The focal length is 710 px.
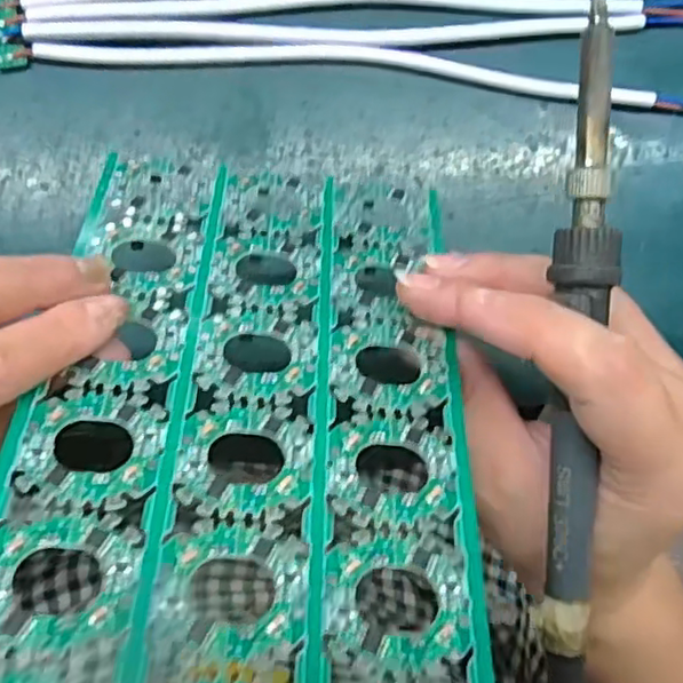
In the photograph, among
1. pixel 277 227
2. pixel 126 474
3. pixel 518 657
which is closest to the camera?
pixel 126 474

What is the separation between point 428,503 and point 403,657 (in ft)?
0.125

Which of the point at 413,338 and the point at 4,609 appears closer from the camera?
the point at 4,609

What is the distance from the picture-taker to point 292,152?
0.970 ft

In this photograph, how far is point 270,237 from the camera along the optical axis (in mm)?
239

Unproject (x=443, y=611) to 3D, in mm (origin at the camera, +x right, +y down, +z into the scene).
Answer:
(24, 64, 171)

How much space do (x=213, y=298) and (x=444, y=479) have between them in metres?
0.088

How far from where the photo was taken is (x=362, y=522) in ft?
0.597

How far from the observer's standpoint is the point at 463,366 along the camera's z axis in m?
0.223

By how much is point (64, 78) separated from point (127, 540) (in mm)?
205

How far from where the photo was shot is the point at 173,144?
28.8 cm

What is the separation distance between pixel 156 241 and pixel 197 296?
0.028 metres

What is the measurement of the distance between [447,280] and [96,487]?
0.116 meters

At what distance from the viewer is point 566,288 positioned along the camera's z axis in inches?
7.61

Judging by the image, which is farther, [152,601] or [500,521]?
[500,521]

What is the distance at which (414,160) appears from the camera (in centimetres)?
30.1

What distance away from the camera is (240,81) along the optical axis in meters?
0.295

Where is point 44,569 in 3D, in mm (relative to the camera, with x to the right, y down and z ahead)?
(-68, 52, 165)

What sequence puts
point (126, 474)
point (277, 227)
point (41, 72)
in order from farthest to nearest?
point (41, 72) > point (277, 227) > point (126, 474)

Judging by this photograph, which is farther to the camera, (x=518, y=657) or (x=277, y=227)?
(x=518, y=657)

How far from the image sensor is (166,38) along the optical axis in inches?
11.48

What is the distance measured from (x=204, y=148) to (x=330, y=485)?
0.544ft

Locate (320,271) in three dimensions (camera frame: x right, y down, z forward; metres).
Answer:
(-0.007, -0.023, 0.232)
